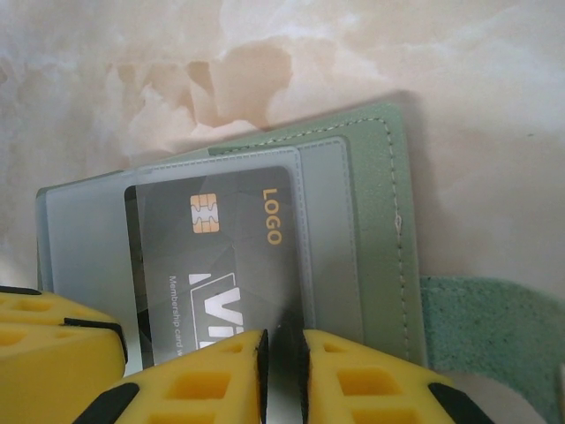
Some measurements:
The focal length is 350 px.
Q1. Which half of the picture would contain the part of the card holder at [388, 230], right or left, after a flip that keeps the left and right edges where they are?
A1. Right.

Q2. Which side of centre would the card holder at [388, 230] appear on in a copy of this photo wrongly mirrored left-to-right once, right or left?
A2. Left.

